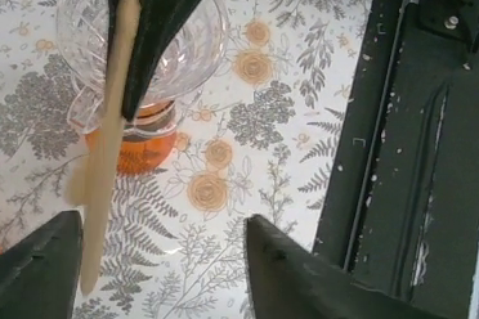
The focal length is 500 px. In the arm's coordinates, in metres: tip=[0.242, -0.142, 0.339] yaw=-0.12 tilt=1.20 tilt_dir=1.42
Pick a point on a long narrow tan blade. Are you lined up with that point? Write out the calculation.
Long narrow tan blade: at (103, 160)
Spot straight below the gripper: (136, 297)
Gap right in the picture ~ -0.018 m
Gap up in the picture ~ 0.025 m
Picture right, in the arm's axes = (cos(yaw), sin(yaw)) = (cos(-0.12), sin(-0.12)) = (0.993, -0.120)
Picture up, in the arm's axes = (-sin(yaw), cos(yaw)) = (0.120, 0.993)
Move = gap right * picture right + gap up * picture up = -0.018 * (0.993, -0.120) + 0.025 * (0.120, 0.993) = (-0.015, 0.027) m
Target = tip + move = (0.242, -0.142) + (-0.015, 0.027) = (0.227, -0.115) m
Length of the move = sqrt((-0.015)**2 + 0.027**2) = 0.031 m
Lined up (within 0.02 m)? 0.031 >= 0.02, so no
